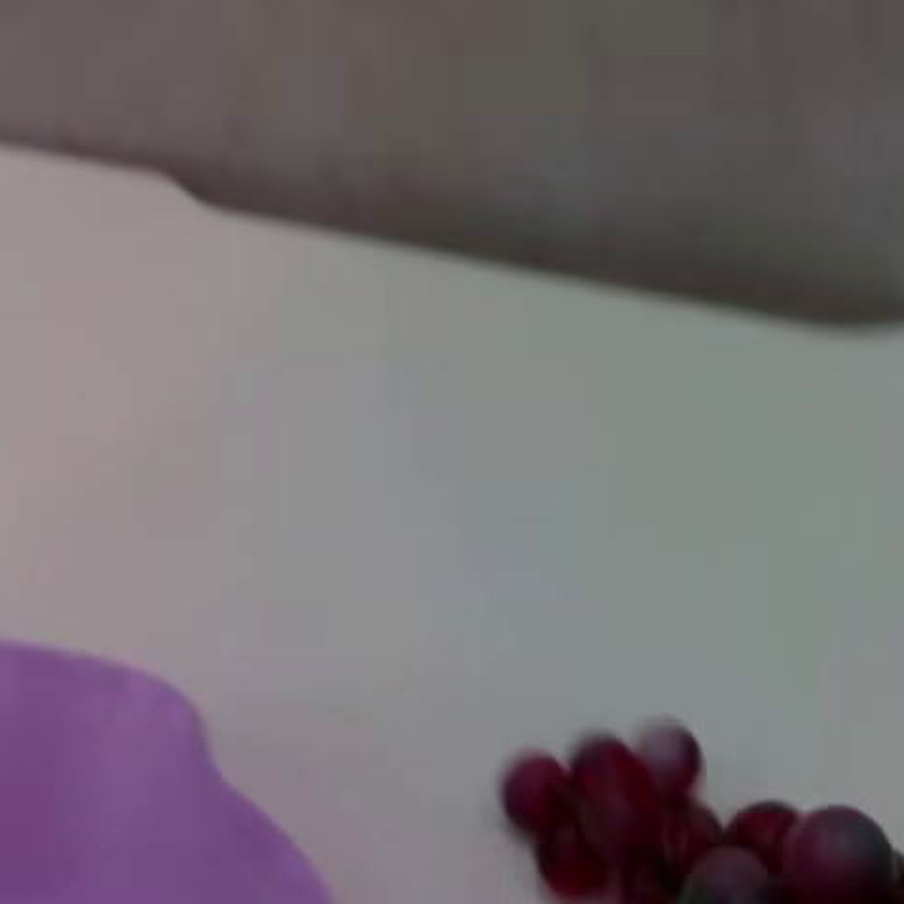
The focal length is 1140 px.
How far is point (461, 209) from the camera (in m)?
0.558
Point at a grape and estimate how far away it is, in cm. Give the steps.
Pixel: (671, 753)
Edge pixels: (652, 724), (691, 785)
Size in the image = sqrt((691 - 652)**2 + (785 - 724)**2) = 72 px
Real size ~ 2.0 cm
Distance from the camera = focal length * real size / size in the image = 1140 * 2.0 / 72 = 31.7 cm
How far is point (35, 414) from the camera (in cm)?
43.6
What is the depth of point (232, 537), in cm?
38.8
